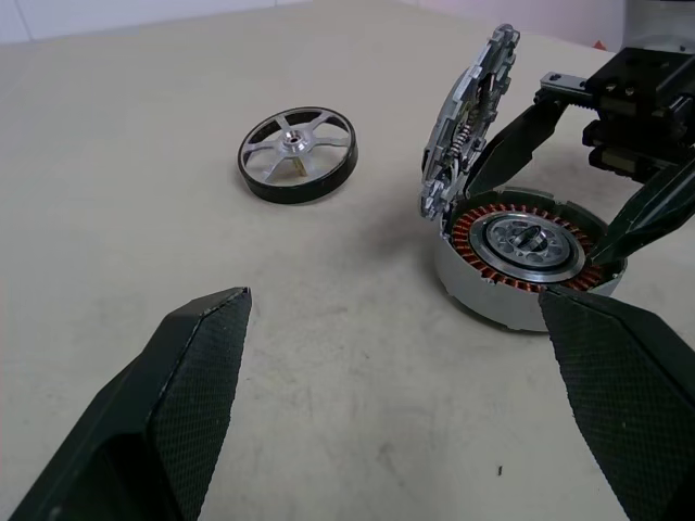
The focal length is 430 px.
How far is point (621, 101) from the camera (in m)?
0.189
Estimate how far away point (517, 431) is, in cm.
16.0
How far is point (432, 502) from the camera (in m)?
0.141
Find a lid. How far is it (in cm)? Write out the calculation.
Position in the image: (471, 89)
Opposite edges: (426, 218), (504, 24)
Size in the image = √((504 - 426)² + (218 - 24)²) = 209 px
True size ≈ 7.6 cm
Distance from the camera = focal length × true size / size in the image = 430 × 7.6 / 209 = 15.6 cm
